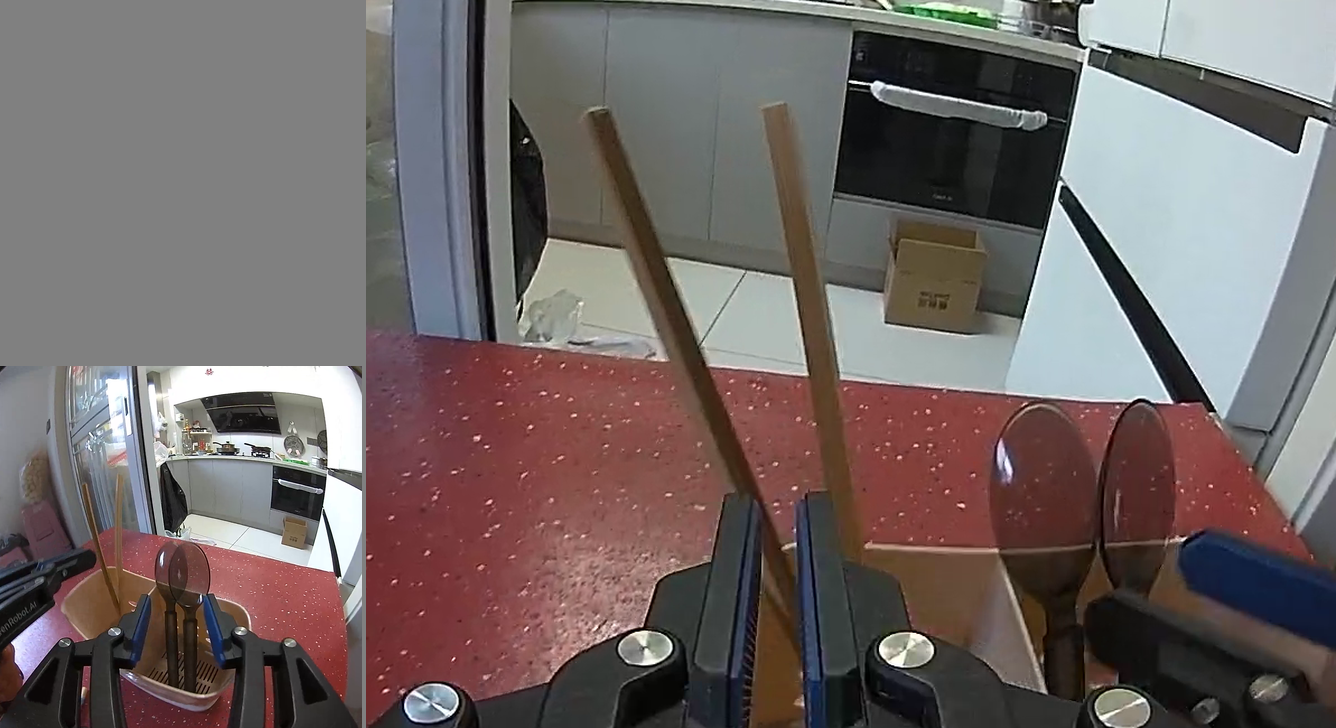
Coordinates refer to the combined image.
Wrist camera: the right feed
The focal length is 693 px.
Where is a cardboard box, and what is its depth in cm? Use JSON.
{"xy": [931, 276], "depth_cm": 173.9}
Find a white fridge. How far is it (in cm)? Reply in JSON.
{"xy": [1223, 18], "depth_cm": 56.9}
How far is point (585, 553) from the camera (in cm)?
31.5
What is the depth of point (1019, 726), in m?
0.069
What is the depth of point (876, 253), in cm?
192.8
